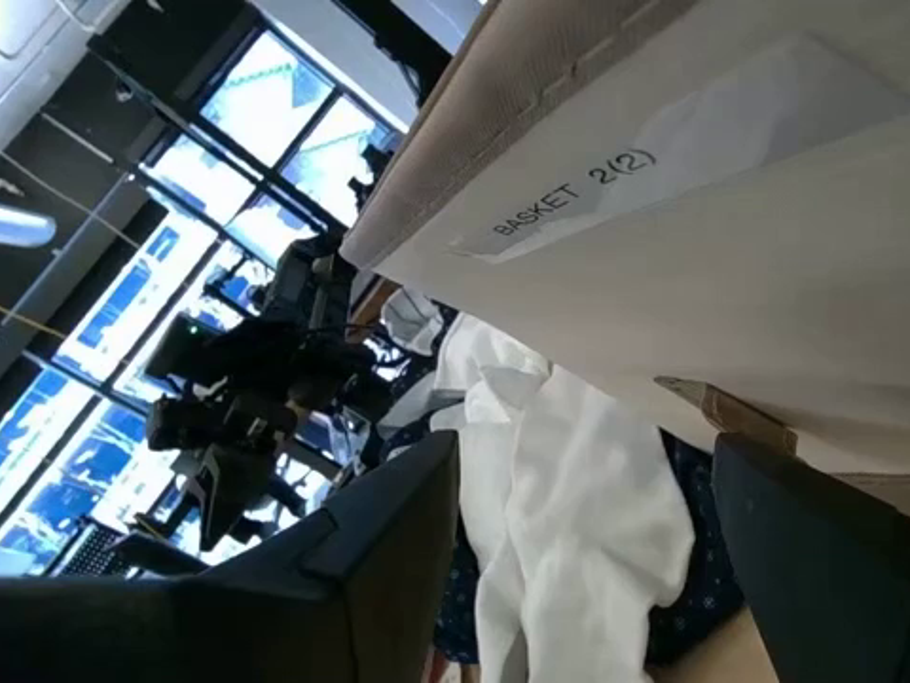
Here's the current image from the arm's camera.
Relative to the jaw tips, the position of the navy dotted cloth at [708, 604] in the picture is lower.
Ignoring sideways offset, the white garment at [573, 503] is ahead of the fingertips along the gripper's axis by 12.5 centimetres.
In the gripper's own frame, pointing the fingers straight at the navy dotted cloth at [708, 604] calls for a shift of 5.2 centimetres right and 10.4 centimetres down.
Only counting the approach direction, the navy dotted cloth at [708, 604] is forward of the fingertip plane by 7.7 centimetres.
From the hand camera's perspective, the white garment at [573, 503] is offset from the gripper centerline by 9.5 centimetres down.
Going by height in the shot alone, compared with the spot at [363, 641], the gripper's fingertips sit higher.
